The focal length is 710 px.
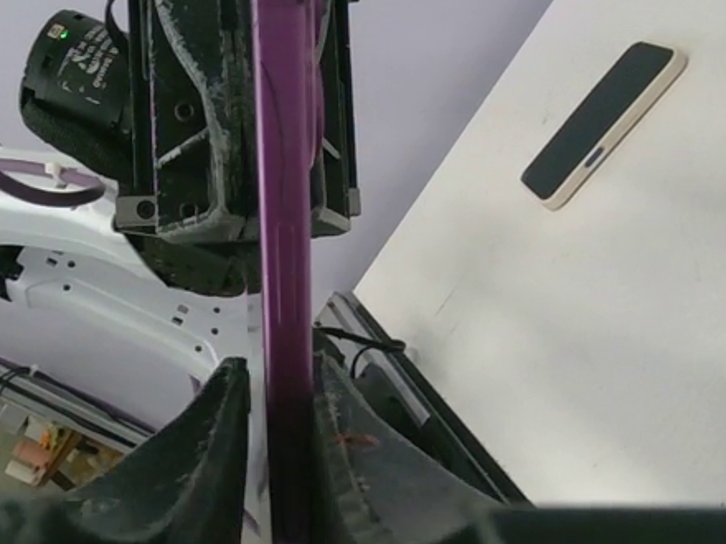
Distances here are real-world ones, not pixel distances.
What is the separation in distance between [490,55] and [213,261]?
62.5cm

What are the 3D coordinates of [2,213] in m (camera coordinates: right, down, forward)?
(-0.215, -0.035, 0.403)

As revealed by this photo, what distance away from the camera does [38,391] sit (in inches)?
31.86

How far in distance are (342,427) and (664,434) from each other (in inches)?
13.40

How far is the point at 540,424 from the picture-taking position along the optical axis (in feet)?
1.56

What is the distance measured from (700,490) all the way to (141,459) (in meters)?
0.34

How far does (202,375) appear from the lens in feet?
1.80

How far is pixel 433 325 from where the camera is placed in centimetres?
65.9

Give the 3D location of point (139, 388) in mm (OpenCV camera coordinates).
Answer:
(-278, 144, 855)

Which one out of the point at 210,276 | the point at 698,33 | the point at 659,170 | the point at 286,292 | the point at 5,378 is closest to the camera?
the point at 286,292

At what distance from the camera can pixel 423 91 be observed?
2.833 ft

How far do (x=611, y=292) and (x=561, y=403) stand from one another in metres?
0.08

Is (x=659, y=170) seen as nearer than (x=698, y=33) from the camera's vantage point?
Yes

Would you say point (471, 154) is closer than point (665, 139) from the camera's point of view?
No

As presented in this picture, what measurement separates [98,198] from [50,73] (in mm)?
103

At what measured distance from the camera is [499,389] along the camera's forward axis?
53.1 centimetres

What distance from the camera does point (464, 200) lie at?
0.75 meters

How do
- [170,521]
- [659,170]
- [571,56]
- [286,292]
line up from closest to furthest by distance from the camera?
1. [170,521]
2. [286,292]
3. [659,170]
4. [571,56]

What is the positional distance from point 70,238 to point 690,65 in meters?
0.46

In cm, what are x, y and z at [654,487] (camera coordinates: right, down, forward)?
(14.8, 11.1, 38.0)

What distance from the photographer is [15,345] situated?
0.81m

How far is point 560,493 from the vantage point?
428mm

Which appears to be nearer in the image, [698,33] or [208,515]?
[208,515]
